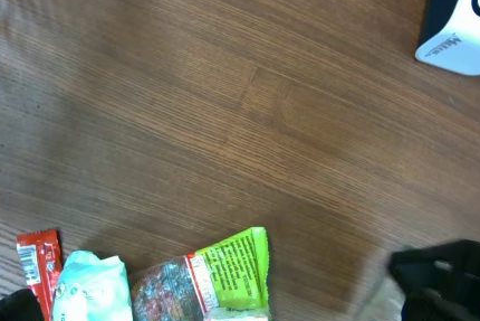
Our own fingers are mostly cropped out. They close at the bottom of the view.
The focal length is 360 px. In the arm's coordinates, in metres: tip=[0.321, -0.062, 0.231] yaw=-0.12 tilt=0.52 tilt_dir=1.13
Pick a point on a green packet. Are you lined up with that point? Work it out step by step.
Green packet: pixel (229, 264)
Spot straight below the gripper: (175, 224)
Gap right in the picture ≈ 0.045 m
Gap up in the picture ≈ -0.032 m
Picture right, in the arm's axes = (cos(yaw), sin(yaw)) = (cos(-0.12), sin(-0.12)) = (0.993, -0.120)
Picture up, in the arm's axes = (-sin(yaw), cos(yaw)) = (0.120, 0.993)
Move = gap right · picture right + gap up · picture up = 0.045 · (0.993, -0.120) + (-0.032) · (0.120, 0.993) = (0.041, -0.037) m
Target = tip + move = (0.321, -0.062) + (0.041, -0.037) = (0.362, -0.099) m
Distance to move = √(0.041² + (-0.037)²) = 0.055 m
Lined up (within 0.02 m)? 0.055 ≥ 0.02, so no
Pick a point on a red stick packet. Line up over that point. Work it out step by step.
Red stick packet: pixel (38, 245)
Spot straight below the gripper: (175, 224)
Gap right in the picture ≈ -0.118 m
Gap up in the picture ≈ -0.017 m
Picture right, in the arm's axes = (cos(yaw), sin(yaw)) = (cos(-0.12), sin(-0.12)) = (0.993, -0.120)
Picture up, in the arm's axes = (-sin(yaw), cos(yaw)) = (0.120, 0.993)
Move = gap right · picture right + gap up · picture up = -0.118 · (0.993, -0.120) + (-0.017) · (0.120, 0.993) = (-0.119, -0.003) m
Target = tip + move = (0.321, -0.062) + (-0.119, -0.003) = (0.202, -0.065) m
Distance to move = √((-0.119)² + (-0.003)²) = 0.119 m
Already lined up (within 0.02 m)? 0.119 ≥ 0.02, so no
